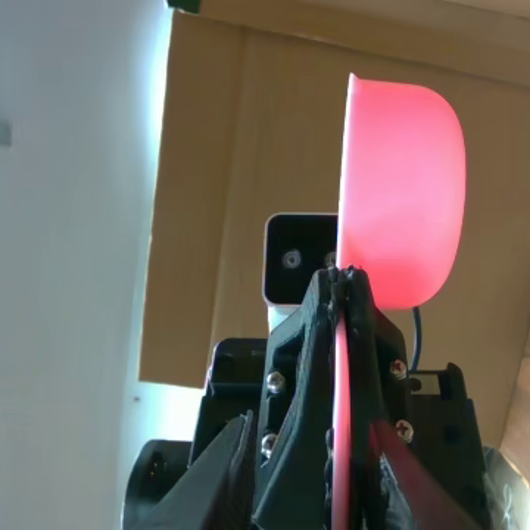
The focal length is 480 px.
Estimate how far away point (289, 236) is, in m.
0.21
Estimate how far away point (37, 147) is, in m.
2.42
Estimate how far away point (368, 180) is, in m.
0.12
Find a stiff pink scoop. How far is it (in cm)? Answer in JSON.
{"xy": [401, 205], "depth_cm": 12.3}
